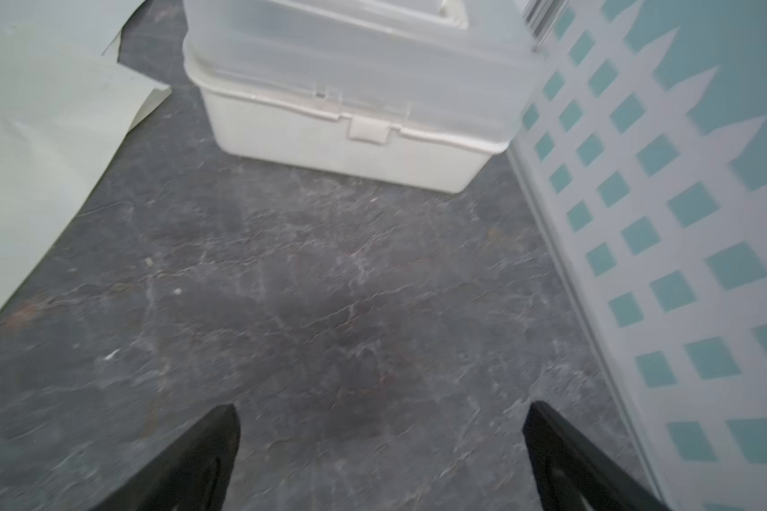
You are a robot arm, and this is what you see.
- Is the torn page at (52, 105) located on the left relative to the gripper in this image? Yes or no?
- yes
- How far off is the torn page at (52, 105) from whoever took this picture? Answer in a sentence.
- Relative to the camera, the torn page at (52, 105) sits at a depth of 25.3 centimeters.
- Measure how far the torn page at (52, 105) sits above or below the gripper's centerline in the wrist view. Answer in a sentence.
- The end-effector-frame vertical offset from the gripper line to the torn page at (52, 105) comes out to 8.4 centimeters up.
